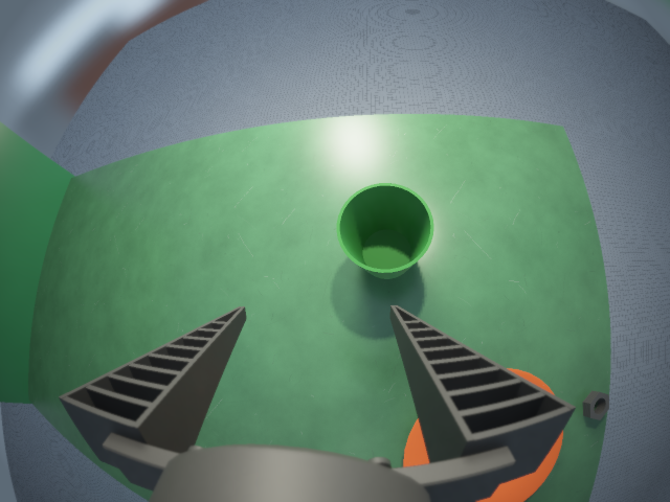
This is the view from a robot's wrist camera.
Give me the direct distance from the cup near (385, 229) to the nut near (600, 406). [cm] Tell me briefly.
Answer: The distance of the cup near (385, 229) from the nut near (600, 406) is about 35.7 cm.
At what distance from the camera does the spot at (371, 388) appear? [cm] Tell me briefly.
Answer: From where the picture was taken, the spot at (371, 388) is about 28.1 cm away.
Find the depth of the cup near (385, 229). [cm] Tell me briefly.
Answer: Looking through the camera, the cup near (385, 229) is about 33.1 cm away.
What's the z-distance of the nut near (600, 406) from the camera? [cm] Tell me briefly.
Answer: The nut near (600, 406) lies at roughly 20.3 cm from the camera.
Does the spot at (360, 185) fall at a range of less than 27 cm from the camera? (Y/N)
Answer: N
